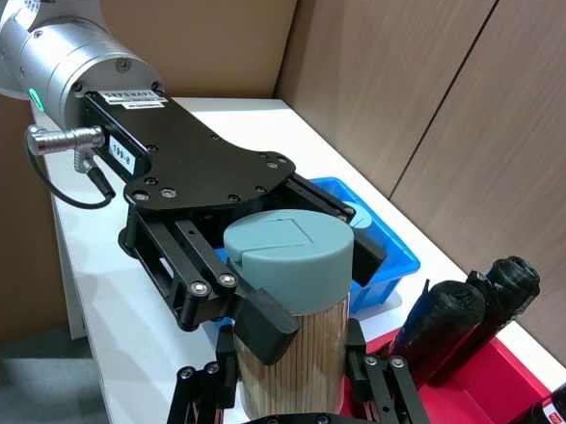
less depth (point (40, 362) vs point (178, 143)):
Point (178, 143)
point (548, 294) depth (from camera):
0.478 m
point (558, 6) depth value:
0.428 m
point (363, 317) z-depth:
0.447 m
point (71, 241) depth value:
0.418 m
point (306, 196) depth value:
0.183 m
